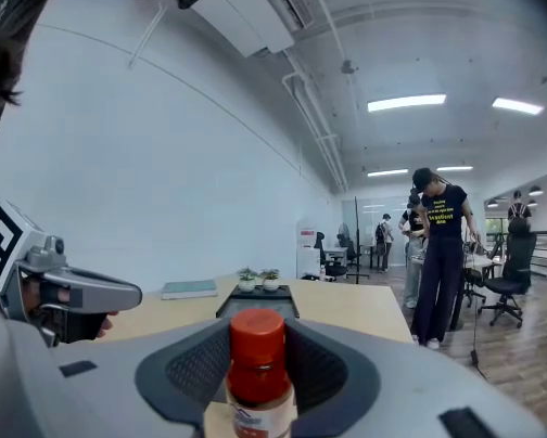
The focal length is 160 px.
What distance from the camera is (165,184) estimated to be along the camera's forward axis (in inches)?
32.52

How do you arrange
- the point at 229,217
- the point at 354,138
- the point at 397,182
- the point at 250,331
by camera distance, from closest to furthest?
the point at 250,331 → the point at 229,217 → the point at 354,138 → the point at 397,182

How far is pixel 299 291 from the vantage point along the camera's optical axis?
76.1 centimetres

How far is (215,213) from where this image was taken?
3.774ft

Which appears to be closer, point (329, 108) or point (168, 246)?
point (168, 246)

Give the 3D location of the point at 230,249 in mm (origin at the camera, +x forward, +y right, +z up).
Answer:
(1238, -337, -243)

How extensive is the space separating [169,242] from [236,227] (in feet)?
1.94

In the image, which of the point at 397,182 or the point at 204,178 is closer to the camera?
the point at 204,178

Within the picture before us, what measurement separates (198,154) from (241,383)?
124.4 centimetres

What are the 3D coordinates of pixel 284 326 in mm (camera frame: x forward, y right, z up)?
(91, 9, -68)

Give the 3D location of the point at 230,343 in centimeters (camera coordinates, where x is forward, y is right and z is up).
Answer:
(8.5, -2.6, -8.0)

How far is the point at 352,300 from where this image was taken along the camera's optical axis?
0.61m

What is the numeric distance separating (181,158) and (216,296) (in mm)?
867

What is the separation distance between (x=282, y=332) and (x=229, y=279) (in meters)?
1.01

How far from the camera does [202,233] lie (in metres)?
1.02

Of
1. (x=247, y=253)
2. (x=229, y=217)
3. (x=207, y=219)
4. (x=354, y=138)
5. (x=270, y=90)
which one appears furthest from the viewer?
(x=354, y=138)

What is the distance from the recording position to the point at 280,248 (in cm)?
200.5

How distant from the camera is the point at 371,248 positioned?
15.231 ft

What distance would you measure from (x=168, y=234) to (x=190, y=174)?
43.0cm

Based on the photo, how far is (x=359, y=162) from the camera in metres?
5.10

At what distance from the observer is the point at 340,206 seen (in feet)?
17.46

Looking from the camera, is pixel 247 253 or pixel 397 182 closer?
pixel 247 253

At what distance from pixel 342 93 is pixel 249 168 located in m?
2.77
